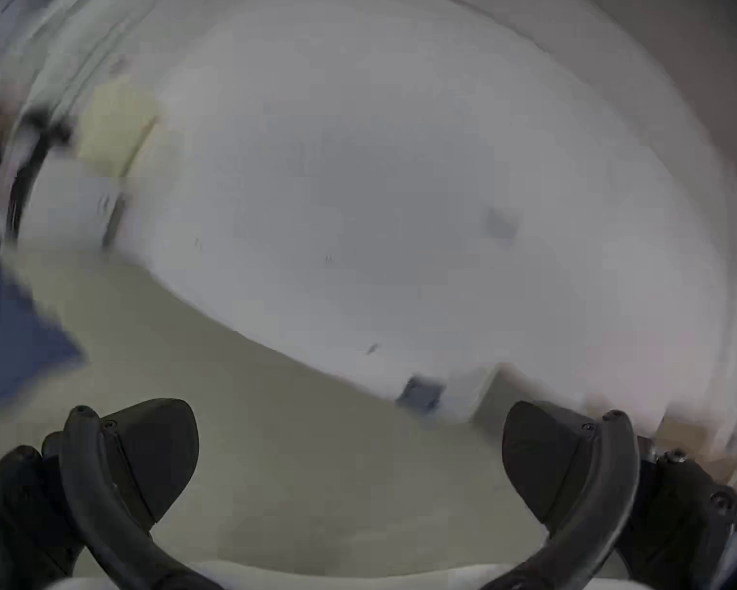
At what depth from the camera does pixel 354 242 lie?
3.935ft

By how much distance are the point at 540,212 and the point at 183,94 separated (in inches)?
86.67

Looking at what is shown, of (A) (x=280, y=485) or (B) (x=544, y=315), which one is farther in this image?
(B) (x=544, y=315)

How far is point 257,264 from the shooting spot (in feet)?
3.881

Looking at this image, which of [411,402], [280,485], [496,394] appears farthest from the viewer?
[411,402]

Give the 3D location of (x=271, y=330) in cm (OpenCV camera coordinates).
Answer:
(-44.2, 16.8, 119.7)

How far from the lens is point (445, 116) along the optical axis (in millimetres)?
1184

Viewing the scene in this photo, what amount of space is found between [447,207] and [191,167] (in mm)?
1342

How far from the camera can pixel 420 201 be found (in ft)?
3.944

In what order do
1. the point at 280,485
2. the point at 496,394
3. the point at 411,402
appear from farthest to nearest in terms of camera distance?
the point at 411,402 → the point at 496,394 → the point at 280,485

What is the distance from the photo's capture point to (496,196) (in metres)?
1.210

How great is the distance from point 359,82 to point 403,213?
78.1 centimetres

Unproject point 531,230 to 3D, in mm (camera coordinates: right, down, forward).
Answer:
(842, -310, 1223)

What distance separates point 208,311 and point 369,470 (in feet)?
3.385

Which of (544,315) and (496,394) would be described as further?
(544,315)

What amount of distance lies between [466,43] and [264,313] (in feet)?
6.546

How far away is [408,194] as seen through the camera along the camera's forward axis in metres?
1.199

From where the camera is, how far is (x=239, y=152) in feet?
3.780

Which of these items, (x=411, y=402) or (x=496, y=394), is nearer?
(x=496, y=394)

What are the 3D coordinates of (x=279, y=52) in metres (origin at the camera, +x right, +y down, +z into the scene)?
(-0.518, -1.425, 1.124)

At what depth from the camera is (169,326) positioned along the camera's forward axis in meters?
0.806

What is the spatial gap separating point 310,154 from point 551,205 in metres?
1.287

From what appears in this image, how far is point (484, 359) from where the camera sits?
1246 millimetres
